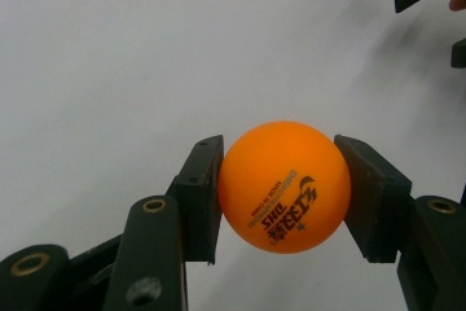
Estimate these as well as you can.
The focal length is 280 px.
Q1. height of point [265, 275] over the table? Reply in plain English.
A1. Its height is 0.000 m.

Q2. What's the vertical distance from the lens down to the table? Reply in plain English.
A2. The camera is at 0.178 m.

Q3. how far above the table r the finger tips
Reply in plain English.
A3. I'd estimate 0.080 m.

